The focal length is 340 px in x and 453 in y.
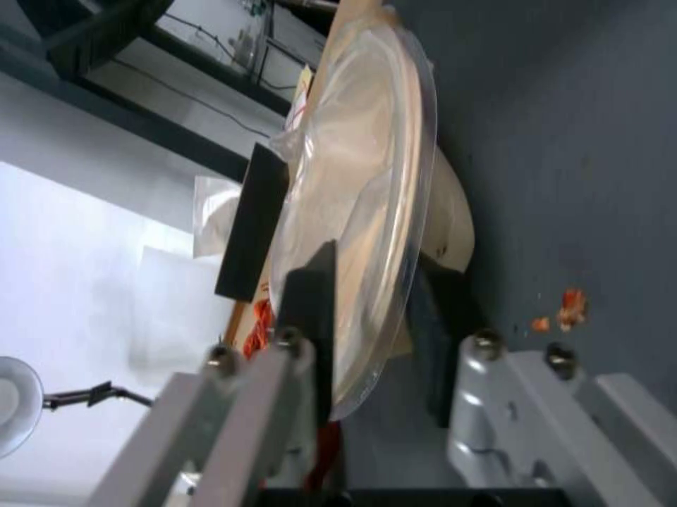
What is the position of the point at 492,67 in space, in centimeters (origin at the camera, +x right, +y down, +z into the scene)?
(8.7, -7.7, 18.8)

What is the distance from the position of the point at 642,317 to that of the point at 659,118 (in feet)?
0.163

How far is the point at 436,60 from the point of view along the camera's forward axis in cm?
24.4

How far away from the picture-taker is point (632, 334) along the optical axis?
4.06 inches

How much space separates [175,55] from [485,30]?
3.935 feet

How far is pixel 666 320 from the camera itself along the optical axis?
97 mm

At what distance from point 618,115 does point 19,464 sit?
1.409 meters

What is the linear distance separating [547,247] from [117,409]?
1148 mm

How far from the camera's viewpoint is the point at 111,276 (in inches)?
30.67

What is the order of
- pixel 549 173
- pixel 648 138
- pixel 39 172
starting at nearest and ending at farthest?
pixel 648 138
pixel 549 173
pixel 39 172

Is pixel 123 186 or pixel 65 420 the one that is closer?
pixel 123 186

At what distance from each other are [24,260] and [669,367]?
99.4cm

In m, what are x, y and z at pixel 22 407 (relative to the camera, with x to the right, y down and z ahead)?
(-0.522, 0.194, 0.570)

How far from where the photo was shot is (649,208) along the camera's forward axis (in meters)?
0.106

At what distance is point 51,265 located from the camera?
746 millimetres

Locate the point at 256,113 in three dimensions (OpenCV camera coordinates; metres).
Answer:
(-0.301, -0.397, 1.295)

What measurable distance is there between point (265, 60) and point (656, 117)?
1645 millimetres

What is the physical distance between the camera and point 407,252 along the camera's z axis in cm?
10.8

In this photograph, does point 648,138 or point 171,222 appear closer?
point 648,138

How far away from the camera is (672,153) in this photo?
0.104 metres

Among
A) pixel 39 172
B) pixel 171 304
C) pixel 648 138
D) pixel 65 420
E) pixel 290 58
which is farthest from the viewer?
pixel 290 58

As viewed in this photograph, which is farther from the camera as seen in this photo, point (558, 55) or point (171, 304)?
point (171, 304)

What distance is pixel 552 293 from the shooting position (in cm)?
12.9
